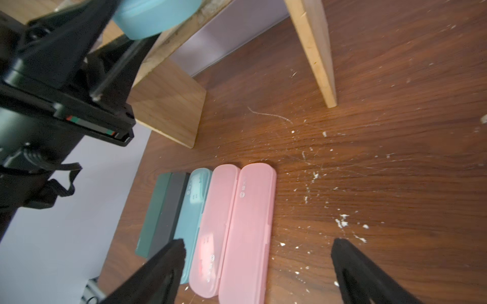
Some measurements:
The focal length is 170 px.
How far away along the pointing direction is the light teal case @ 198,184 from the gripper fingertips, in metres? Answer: Approx. 0.264m.
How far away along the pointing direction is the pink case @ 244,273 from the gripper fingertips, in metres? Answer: Approx. 0.091m.
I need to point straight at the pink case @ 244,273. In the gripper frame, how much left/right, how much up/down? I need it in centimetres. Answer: It's 1.3cm left and 17.9cm down.
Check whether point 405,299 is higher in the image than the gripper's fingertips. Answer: No.
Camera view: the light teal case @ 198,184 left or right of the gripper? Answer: Left!
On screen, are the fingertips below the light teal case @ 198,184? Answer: Yes.
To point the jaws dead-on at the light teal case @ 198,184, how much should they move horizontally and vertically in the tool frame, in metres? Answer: Move 0.128m left and 0.153m down.
